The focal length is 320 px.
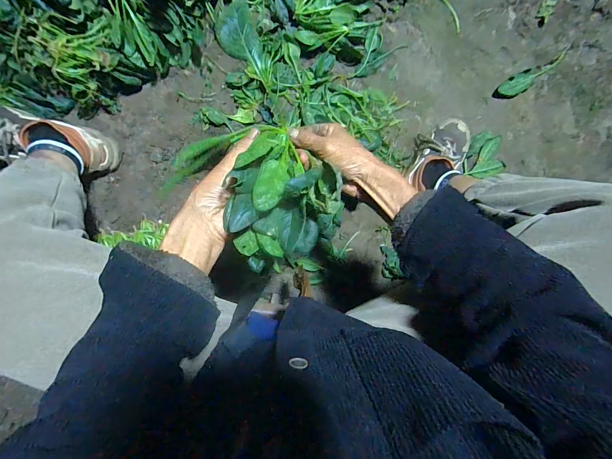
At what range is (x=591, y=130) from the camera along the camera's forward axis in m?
0.765

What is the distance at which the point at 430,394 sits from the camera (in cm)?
21.6

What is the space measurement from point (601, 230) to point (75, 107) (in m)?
0.881

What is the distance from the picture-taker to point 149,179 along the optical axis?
2.210ft

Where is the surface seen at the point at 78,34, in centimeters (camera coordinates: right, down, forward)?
(-41.9, -36.0, 58.3)

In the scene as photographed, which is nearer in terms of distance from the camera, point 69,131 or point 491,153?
point 69,131

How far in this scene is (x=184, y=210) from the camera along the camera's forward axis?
1.044ft

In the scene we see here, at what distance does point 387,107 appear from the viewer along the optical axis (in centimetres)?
68.7

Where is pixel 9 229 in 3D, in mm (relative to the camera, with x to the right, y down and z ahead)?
(-290, 0, 312)

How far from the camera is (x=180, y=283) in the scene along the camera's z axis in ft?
0.963

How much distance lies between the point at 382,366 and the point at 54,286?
31.3cm

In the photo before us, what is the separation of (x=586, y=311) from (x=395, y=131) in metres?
0.533

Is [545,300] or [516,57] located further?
[516,57]

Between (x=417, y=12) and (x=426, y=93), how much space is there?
19.3 cm

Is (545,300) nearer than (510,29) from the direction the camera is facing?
Yes

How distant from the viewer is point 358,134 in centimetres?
67.0

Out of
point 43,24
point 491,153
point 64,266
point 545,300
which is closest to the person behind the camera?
point 545,300

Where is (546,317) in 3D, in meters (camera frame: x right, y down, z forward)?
(0.200, 0.073, 0.261)

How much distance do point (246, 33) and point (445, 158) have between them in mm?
452

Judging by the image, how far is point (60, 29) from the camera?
22.83 inches

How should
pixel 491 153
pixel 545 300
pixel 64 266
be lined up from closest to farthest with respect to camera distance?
pixel 545 300 → pixel 64 266 → pixel 491 153

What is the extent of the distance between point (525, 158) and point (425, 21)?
0.413 metres

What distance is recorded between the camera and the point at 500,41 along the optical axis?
0.756m
